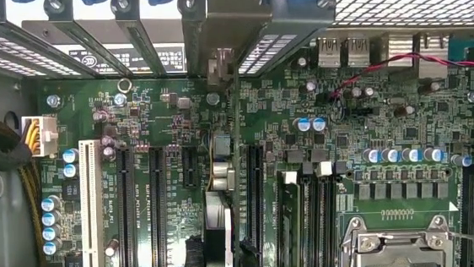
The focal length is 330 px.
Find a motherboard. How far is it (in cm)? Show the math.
Pixel: (345, 193)
Opposite edges: (42, 179), (463, 199)
Apparent span = sqrt((463 - 42)**2 + (199 - 179)**2) = 421 px
Actual span ~ 27.5 cm
Depth = focal length * actual span / apparent span = 330 * 27.5 / 421 = 21.6 cm
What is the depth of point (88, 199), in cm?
20.1
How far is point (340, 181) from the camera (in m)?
0.20
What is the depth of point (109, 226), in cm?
21.0
